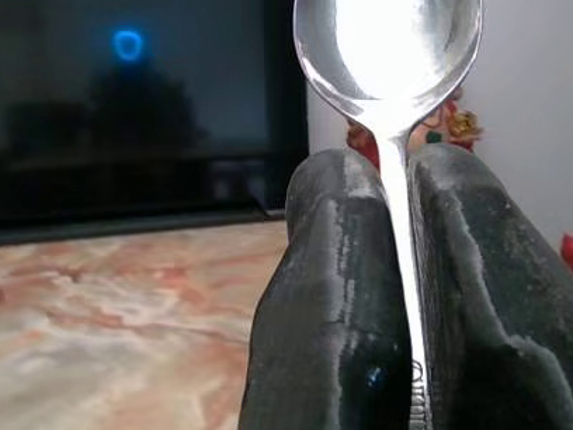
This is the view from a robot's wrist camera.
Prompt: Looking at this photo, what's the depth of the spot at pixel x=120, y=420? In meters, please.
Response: 0.404 m

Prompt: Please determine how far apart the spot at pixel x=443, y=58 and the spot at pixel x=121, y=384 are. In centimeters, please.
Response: 40.9 cm

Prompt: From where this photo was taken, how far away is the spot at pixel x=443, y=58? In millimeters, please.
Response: 112 mm

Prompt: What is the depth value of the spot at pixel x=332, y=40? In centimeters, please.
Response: 11.6 cm

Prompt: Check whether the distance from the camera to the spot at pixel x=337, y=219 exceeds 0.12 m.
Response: no

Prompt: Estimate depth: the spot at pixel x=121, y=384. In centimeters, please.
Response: 45.2 cm

